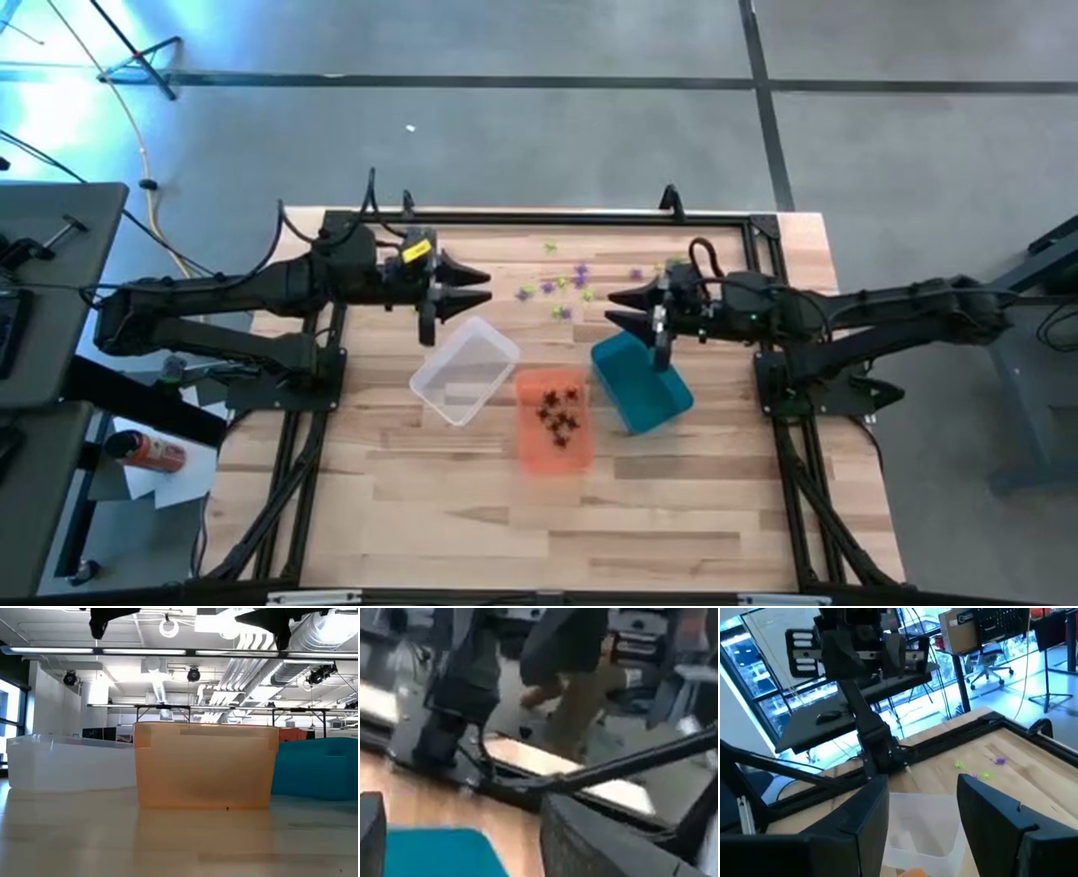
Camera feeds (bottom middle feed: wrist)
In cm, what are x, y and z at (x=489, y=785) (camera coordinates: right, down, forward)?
(-6.9, 5.7, 72.5)

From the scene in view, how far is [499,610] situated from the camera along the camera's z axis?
1.134 ft

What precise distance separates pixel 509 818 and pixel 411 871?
0.688 ft

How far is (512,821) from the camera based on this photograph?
713mm

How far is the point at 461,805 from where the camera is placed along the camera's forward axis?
68.8cm

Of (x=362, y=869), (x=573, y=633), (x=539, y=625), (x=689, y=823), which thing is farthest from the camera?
(x=689, y=823)

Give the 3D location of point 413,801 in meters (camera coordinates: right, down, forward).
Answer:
(-0.155, 0.074, 0.649)

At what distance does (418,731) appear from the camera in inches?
29.06

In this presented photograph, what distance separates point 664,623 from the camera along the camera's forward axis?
33.8 centimetres

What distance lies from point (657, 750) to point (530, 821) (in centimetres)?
18.4

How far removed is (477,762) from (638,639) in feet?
1.392

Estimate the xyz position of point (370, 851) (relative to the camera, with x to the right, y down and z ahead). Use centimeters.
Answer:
(-2.6, 1.7, 8.0)

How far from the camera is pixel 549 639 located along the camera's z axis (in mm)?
292

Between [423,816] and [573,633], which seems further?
[423,816]

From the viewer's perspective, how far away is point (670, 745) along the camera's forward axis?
0.716 meters

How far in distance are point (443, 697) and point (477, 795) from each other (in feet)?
0.494

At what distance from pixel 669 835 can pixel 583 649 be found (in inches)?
20.77

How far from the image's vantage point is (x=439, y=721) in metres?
0.687

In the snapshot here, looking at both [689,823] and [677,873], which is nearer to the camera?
[677,873]

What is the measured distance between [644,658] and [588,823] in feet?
0.888

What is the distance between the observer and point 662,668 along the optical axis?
1.151 feet

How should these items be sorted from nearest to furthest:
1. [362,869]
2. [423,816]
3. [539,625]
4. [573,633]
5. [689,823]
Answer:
[362,869] < [539,625] < [573,633] < [423,816] < [689,823]

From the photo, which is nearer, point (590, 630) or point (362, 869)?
point (362, 869)
